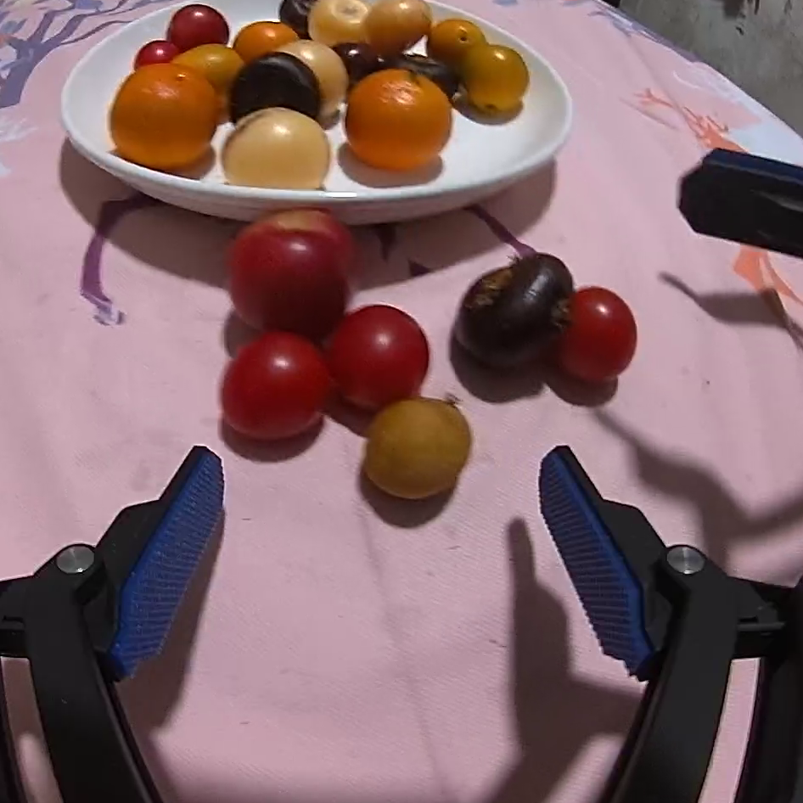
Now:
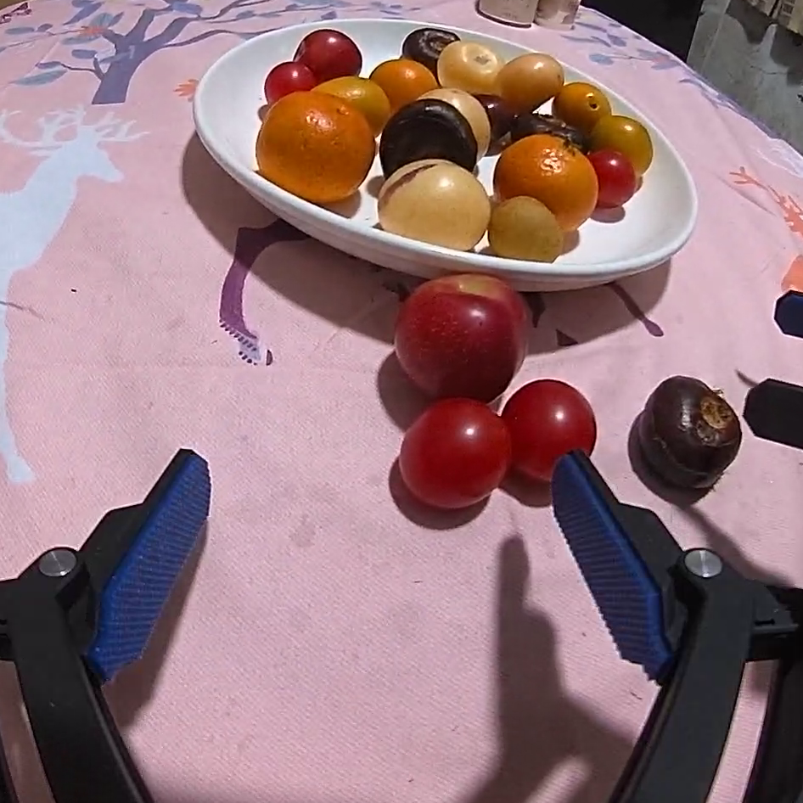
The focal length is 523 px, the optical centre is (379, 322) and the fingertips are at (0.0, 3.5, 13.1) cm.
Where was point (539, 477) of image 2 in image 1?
[366, 404]
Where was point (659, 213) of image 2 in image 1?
[534, 133]
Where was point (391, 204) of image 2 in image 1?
[230, 157]
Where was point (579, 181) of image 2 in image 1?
[428, 109]
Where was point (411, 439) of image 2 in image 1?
[224, 375]
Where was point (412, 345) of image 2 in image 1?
[238, 287]
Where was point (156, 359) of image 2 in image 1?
[26, 332]
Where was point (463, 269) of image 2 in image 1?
[287, 207]
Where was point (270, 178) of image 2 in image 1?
[118, 152]
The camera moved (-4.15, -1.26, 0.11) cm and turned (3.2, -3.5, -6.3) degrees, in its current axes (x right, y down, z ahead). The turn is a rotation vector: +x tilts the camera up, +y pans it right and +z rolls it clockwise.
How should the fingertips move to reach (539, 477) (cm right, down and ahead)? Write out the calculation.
Same point in image 1: (366, 404)
Lens distortion: small
Corrected for the turn = (366, 404) rotated by (-3.2, 3.5, 6.3) degrees = (387, 434)
Shift in x = 387 - 539 = -152 px
Pixels from centre = 387 - 379 = 8 px
Depth = (focal length * move right - pixels from centre * move ahead) / shift = (523 * (-4.15) - 8 * 0.11) / (-152) = (-2170.45 - 0.88) / (-152) = -2171.33 / (-152) = 14.3 cm
Right of the camera: about 4.7 cm
Down from the camera: about 4.5 cm
From the fingertips = (right, down, depth) - fingertips = (4.7, 4.5, 14.3) - (0.0, 3.5, 13.1) = (4.7, 1.0, 1.2) cm
Would the fingertips close on that exact spot? maybe
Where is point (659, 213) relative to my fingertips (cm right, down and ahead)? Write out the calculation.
Same point in image 1: (534, 133)
Lens distortion: too large to triangulate
Depth by eye: about 22.9 cm
Right of the camera: about 13.9 cm
Down from the camera: about -5.4 cm
From the fingertips = (right, down, depth) - fingertips = (13.9, -5.4, 22.9) - (0.0, 3.5, 13.1) = (13.9, -8.9, 9.8) cm
Would the fingertips close on that exact spot? no
